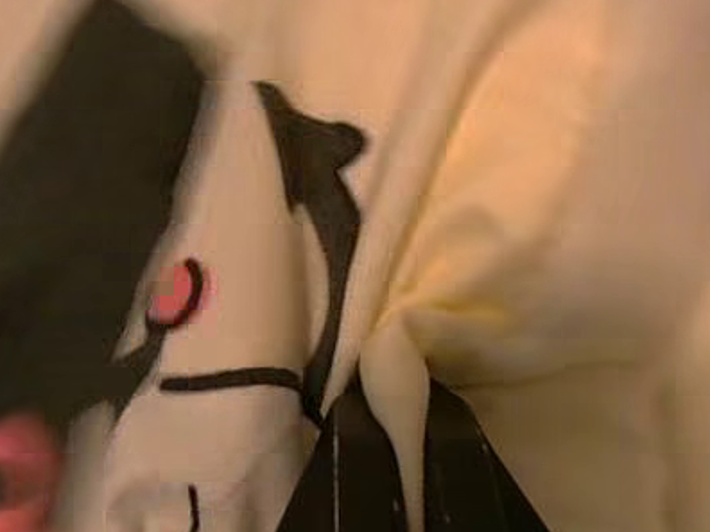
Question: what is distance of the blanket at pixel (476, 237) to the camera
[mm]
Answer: Roughly 101 millimetres.

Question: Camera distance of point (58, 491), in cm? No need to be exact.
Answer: 11 centimetres.

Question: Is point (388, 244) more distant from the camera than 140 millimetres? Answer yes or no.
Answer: no

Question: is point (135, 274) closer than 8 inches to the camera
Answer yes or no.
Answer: yes

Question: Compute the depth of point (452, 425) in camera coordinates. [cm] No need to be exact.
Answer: Around 8 centimetres.

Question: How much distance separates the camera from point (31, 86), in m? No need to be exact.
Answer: Around 0.14 metres.

